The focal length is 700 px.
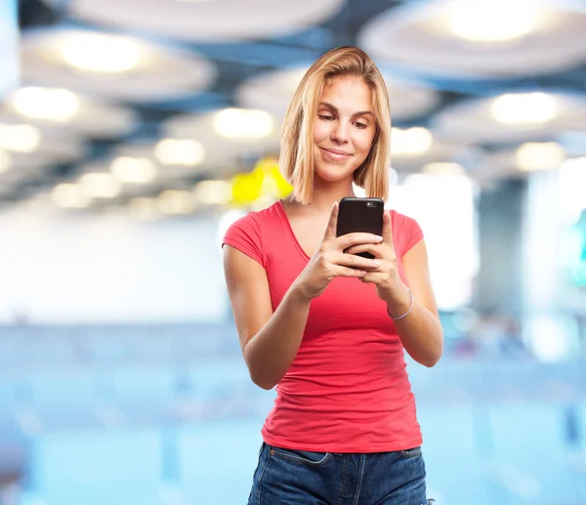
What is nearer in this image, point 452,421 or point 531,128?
point 452,421

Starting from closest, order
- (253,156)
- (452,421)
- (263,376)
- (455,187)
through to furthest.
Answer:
(263,376)
(452,421)
(253,156)
(455,187)

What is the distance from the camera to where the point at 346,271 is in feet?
3.46

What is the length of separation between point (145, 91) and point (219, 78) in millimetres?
1077

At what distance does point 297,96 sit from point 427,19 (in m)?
4.90

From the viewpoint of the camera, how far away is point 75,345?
9.46 m

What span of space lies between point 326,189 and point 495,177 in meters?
19.1

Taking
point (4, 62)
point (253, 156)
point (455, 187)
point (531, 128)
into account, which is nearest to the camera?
point (4, 62)

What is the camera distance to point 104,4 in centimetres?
571

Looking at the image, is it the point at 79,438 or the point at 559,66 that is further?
the point at 559,66

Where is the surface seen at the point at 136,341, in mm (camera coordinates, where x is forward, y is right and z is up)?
(9891, -2206, -1251)

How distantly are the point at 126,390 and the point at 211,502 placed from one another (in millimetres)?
3398

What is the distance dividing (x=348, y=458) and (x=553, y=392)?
3.40m

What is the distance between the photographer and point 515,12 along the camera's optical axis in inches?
226

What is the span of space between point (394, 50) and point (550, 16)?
4.98 feet

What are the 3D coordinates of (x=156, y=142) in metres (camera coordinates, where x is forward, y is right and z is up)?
(14.08, -2.73, 2.21)

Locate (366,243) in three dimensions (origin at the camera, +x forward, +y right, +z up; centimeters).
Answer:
(107, 11, 1)

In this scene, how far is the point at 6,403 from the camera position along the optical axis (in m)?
5.66

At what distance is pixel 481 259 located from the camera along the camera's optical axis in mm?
20594

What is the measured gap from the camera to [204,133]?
40.6ft

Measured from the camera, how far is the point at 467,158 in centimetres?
1603

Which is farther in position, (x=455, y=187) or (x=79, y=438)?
(x=455, y=187)

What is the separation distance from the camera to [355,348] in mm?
1212
